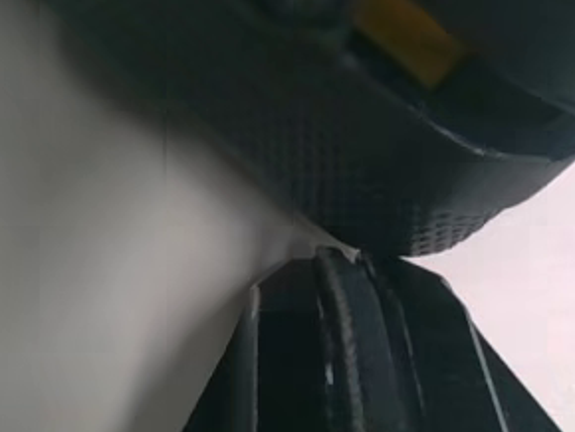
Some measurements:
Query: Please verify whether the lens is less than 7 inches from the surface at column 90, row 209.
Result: Yes
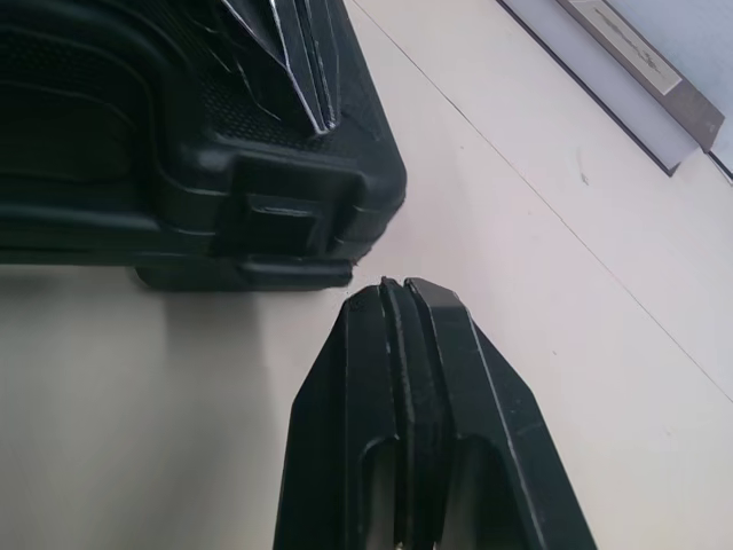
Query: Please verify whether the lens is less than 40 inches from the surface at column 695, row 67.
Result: Yes
